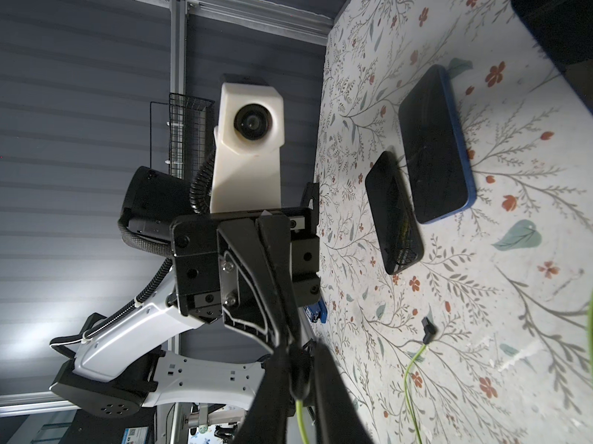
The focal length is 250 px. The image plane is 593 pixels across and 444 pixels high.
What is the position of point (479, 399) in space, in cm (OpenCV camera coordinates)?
(14.9, 13.4, 20.0)

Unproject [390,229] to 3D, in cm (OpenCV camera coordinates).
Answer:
(12.2, 0.9, 31.8)

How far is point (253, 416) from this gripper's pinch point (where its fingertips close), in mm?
35

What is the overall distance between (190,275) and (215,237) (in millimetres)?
29

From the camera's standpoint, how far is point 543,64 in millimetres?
162

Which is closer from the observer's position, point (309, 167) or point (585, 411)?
point (585, 411)

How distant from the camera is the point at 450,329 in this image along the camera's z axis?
0.23 meters

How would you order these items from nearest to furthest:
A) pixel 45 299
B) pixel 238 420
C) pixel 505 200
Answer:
1. pixel 505 200
2. pixel 238 420
3. pixel 45 299

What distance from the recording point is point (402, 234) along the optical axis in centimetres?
29.4

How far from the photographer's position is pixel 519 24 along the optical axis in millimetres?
177

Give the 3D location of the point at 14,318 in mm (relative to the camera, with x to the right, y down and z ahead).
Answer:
(-729, 233, 670)

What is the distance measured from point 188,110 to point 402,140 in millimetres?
535

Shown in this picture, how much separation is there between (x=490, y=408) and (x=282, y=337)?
0.20 m

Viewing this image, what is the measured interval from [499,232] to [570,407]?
10.5cm

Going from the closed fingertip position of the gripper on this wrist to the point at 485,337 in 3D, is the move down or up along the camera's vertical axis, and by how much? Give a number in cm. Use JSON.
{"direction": "down", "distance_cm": 3.7}

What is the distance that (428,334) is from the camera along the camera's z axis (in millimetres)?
249

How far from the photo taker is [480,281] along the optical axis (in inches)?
7.96

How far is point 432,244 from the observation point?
258mm

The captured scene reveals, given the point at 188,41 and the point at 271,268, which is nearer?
the point at 271,268

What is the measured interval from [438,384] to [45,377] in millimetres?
976

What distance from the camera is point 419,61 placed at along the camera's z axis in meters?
0.29

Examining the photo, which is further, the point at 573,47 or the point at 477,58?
the point at 477,58

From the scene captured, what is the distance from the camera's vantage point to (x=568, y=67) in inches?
5.61

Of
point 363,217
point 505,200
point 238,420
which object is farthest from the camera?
point 238,420

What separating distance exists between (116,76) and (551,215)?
2.695 feet

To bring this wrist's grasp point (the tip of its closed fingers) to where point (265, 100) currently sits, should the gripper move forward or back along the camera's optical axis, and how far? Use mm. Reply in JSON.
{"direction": "forward", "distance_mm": 28}

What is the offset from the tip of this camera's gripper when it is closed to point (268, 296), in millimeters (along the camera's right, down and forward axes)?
(-16, -18, 19)
